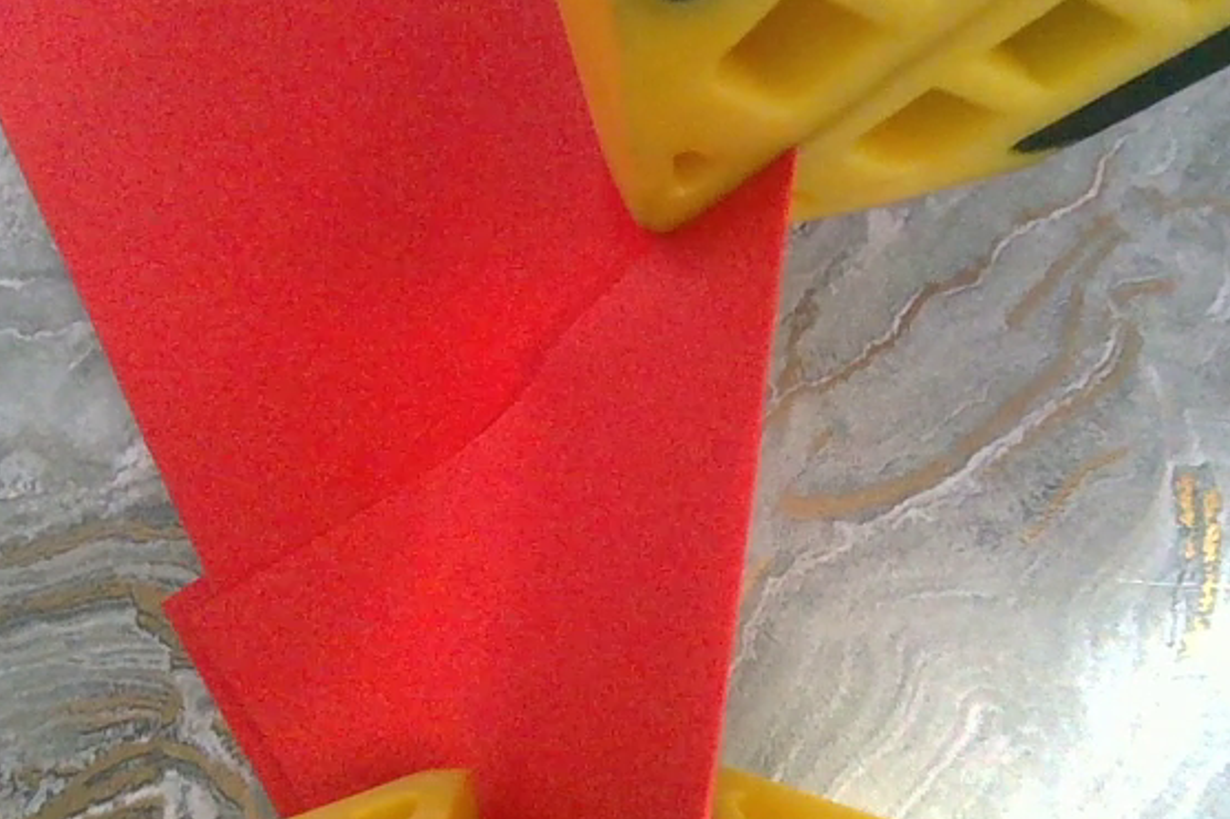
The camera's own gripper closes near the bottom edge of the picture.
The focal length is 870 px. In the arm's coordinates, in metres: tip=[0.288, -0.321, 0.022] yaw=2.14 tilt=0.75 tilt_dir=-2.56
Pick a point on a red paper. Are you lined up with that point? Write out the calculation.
Red paper: at (517, 621)
Where the gripper would land if lowered straight down: (573, 817)
Gap right in the picture ≈ -0.006 m
Gap up in the picture ≈ 0.022 m
Picture right, in the arm's axes = (cos(yaw), sin(yaw)) = (cos(2.14), sin(2.14)) = (-0.539, 0.842)
Picture up, in the arm's axes = (-sin(yaw), cos(yaw)) = (-0.842, -0.539)
Move = gap right × picture right + gap up × picture up = -0.006 × (-0.539, 0.842) + 0.022 × (-0.842, -0.539) = (-0.015, -0.017) m
New position = tip + move = (0.288, -0.321) + (-0.015, -0.017) = (0.273, -0.338) m
Length of the move = √((-0.015)² + (-0.017)²) = 0.023 m
Lined up (within 0.02 m)? 0.023 ≥ 0.02, so no
